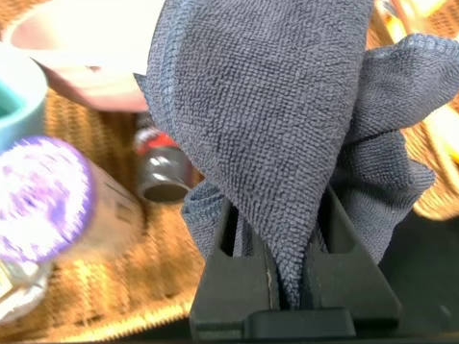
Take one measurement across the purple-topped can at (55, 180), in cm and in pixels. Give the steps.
Real size ≈ 6.3 cm
Endpoints: (55, 138), (55, 258)
Size in the image = 258 − 138 = 120 px
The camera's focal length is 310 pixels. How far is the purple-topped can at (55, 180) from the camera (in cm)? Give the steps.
Depth = focal length × real size / size in the image = 310 × 6.3 / 120 = 16.3 cm
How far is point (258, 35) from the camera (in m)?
0.085
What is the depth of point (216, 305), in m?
0.068
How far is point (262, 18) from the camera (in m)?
0.086
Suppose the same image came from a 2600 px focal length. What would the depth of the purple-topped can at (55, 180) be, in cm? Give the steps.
Depth = focal length × real size / size in the image = 2600 × 6.3 / 120 = 136.5 cm
